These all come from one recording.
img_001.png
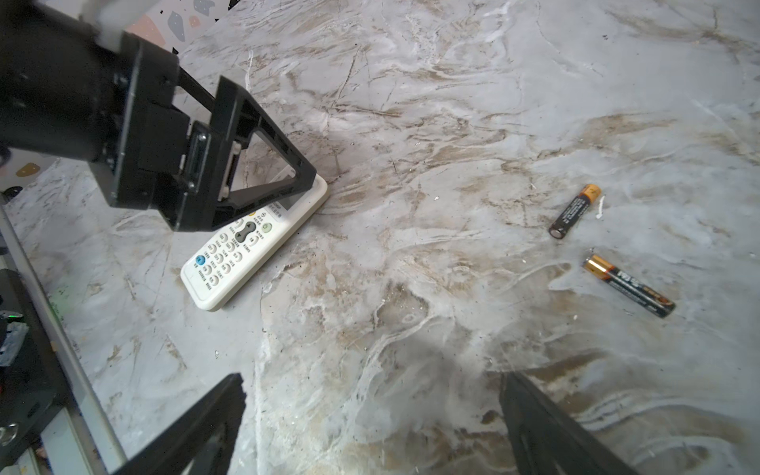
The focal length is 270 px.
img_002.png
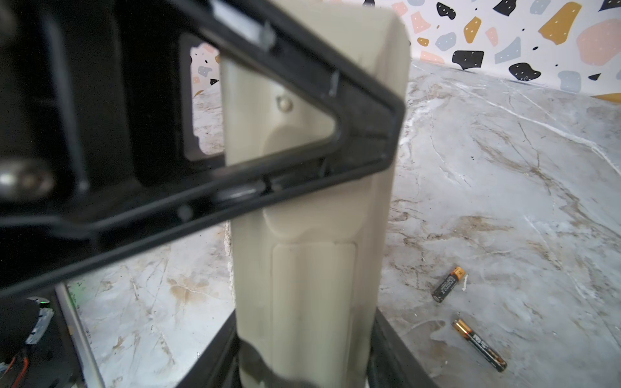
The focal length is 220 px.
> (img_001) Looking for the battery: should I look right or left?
right
